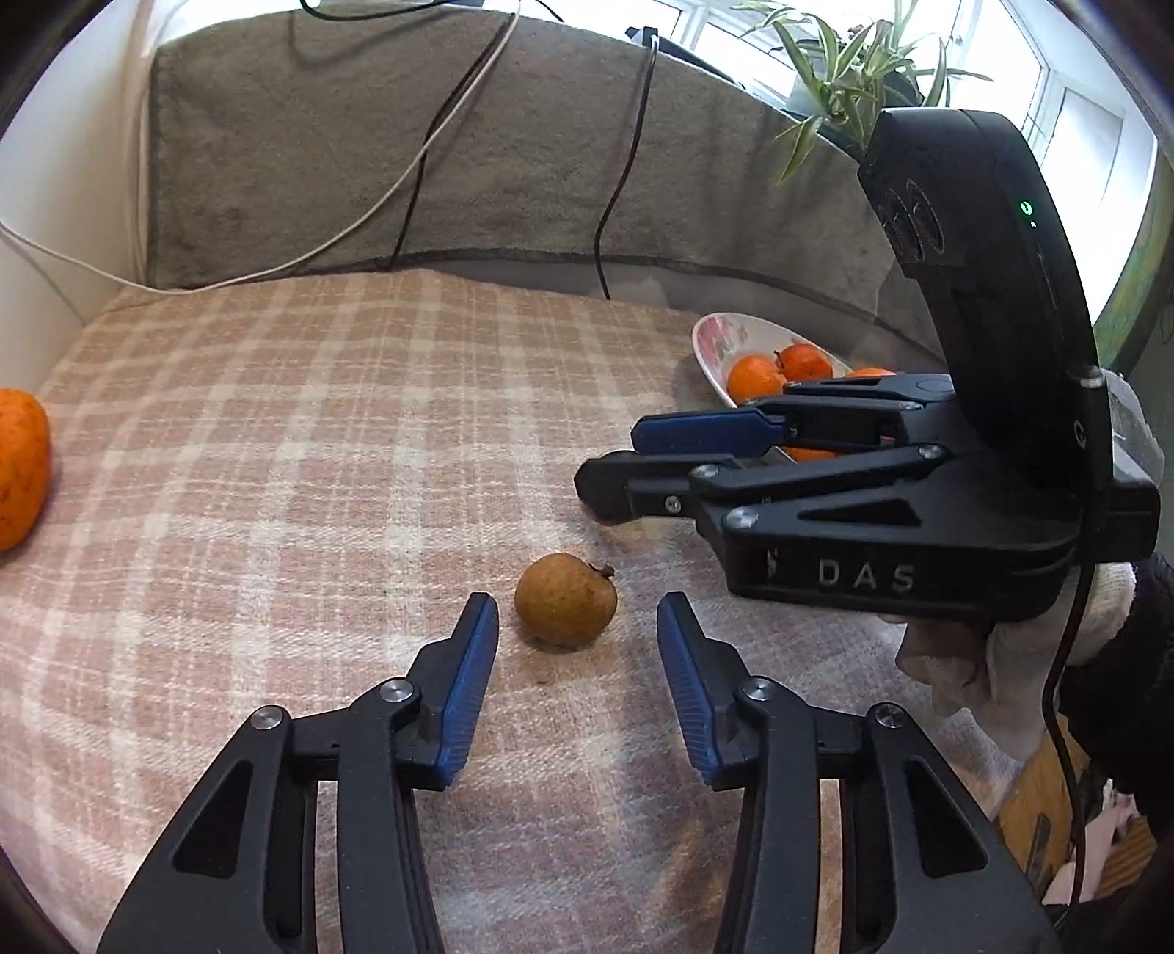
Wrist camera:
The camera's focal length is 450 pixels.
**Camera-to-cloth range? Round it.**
Approximately 15 centimetres

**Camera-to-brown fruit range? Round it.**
Approximately 12 centimetres

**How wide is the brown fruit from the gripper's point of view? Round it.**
Approximately 3 centimetres

